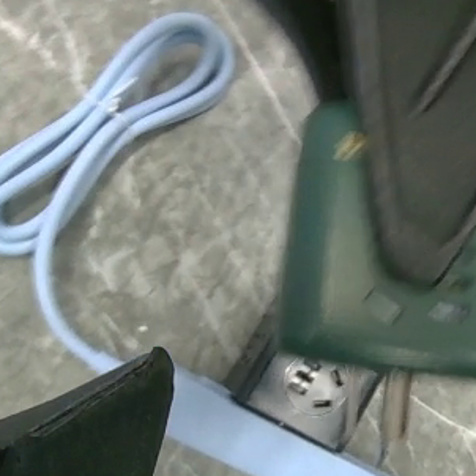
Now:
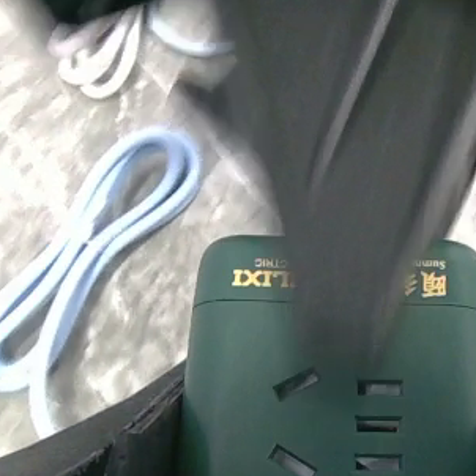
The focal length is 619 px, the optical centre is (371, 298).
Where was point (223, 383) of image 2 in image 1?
moved
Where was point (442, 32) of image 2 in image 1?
moved
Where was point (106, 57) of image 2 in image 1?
out of view
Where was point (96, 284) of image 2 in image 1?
[110, 164]
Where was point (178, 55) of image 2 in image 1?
out of view
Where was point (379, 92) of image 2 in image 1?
moved
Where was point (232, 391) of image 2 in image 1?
moved
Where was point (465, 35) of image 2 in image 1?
moved
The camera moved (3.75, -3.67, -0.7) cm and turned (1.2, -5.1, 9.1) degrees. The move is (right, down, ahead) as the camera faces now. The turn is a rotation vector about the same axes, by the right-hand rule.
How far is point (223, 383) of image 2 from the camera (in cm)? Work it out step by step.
Same point in image 1: it moved, so can't triangulate
Depth ≈ 10.8 cm
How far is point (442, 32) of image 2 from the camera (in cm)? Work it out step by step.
Same point in image 1: it moved, so can't triangulate
Depth ≈ 11.0 cm
